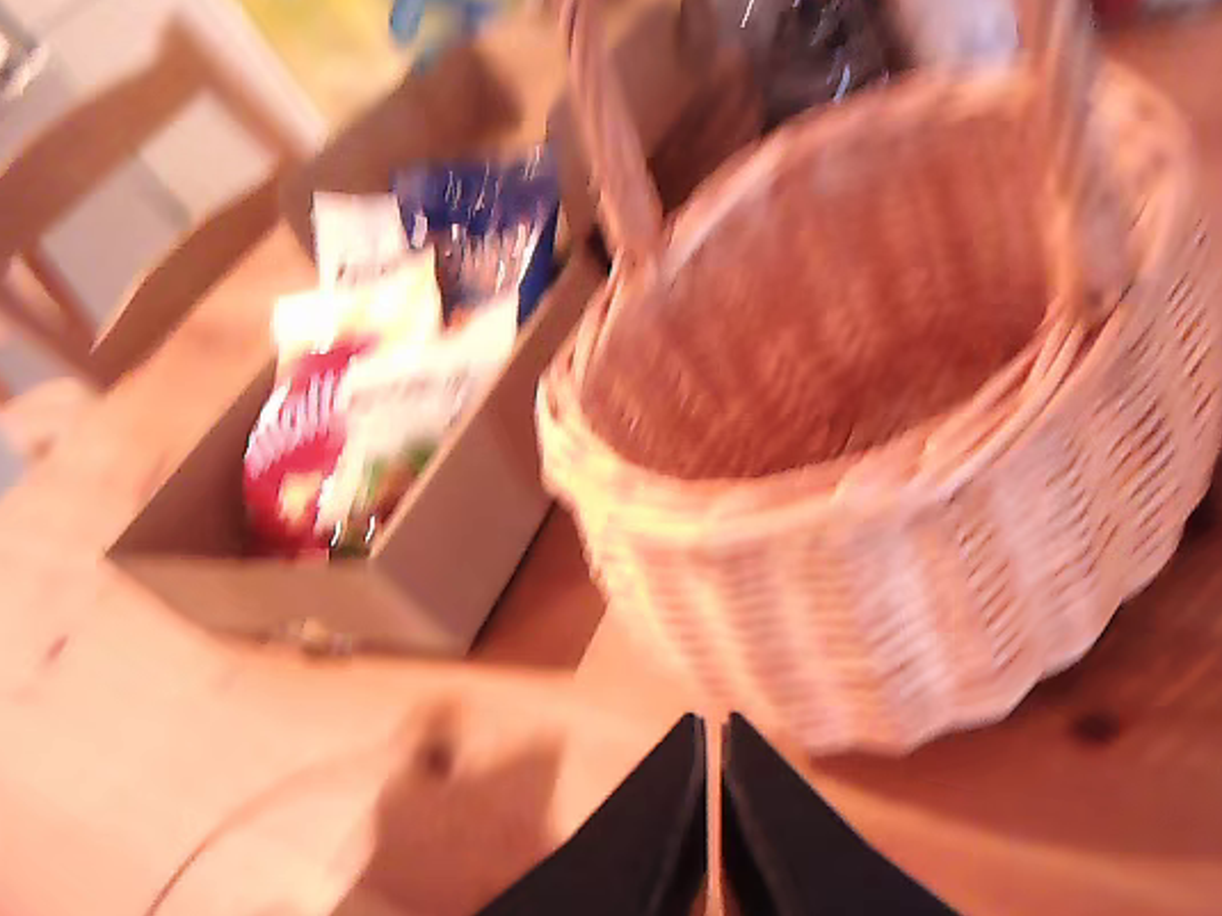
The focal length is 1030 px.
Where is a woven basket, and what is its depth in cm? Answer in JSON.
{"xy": [880, 419], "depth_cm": 43.3}
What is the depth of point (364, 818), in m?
0.414
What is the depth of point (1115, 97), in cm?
30.9
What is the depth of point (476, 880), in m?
0.369
